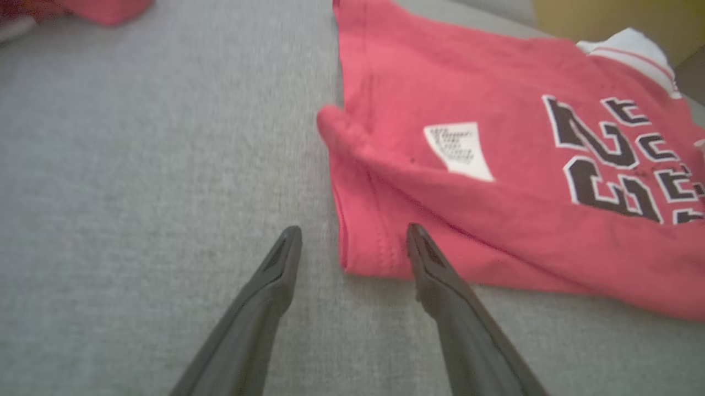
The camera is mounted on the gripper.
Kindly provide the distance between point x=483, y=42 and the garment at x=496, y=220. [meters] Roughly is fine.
approx 0.18 m
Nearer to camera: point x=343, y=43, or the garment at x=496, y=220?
It looks like the garment at x=496, y=220 is nearer.
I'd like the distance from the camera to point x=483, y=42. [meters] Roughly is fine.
Around 0.21 m.
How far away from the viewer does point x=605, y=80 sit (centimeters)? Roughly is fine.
22 cm.
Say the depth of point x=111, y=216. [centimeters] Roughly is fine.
I'd say 10 cm.
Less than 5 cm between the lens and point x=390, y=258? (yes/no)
No
